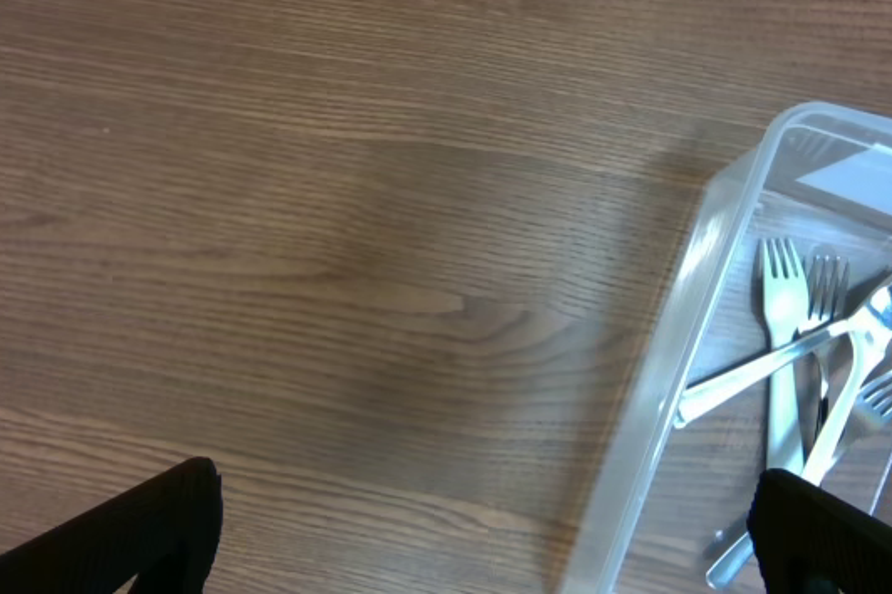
how far left or right do the fingers have to go to be in line with the metal fork at [887, 395]
Use millimeters. Return JSON. Count left as positive. Answer: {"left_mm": -239}
How much more must the gripper move forward for its fingers to be level with the metal fork at [887, 395] (millimeters)? Return JSON. Answer: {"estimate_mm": 194}
